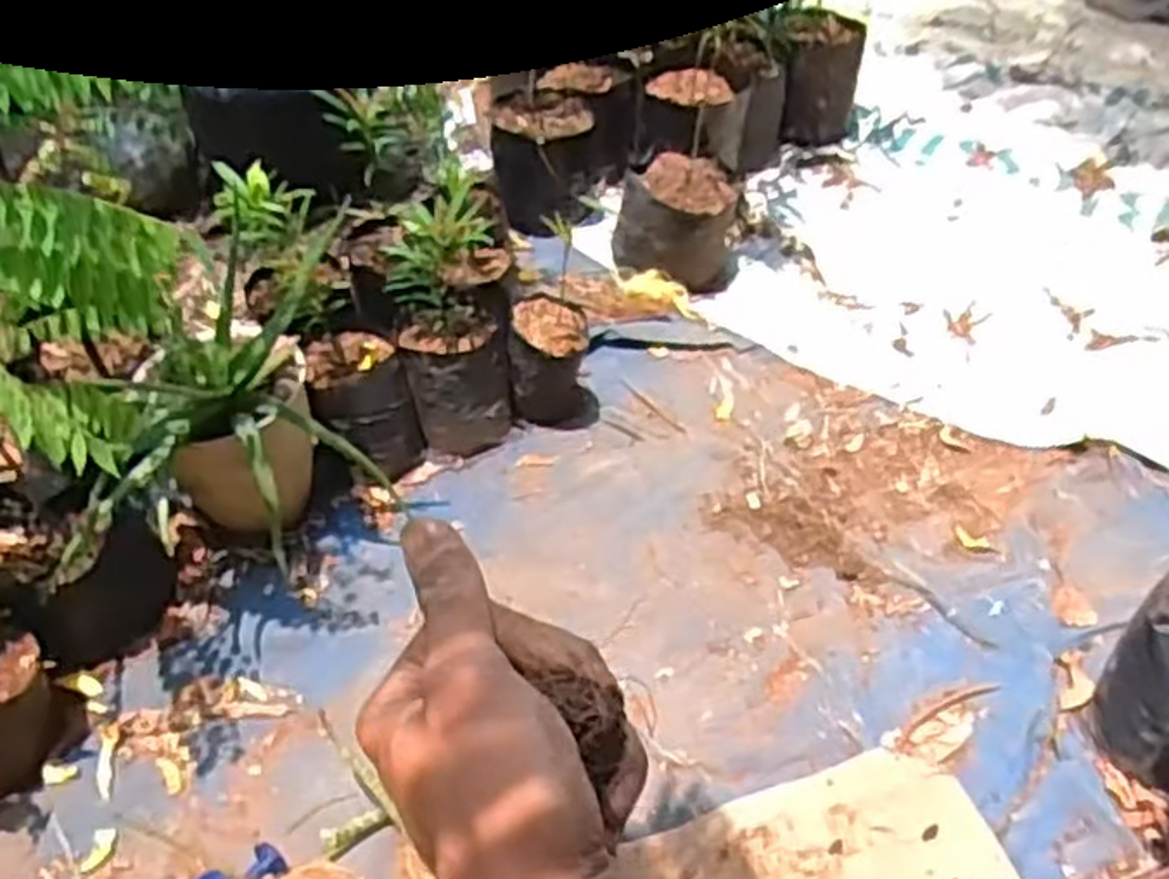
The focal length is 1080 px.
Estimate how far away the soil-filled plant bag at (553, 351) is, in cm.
129.4
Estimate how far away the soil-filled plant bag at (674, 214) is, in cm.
151.7
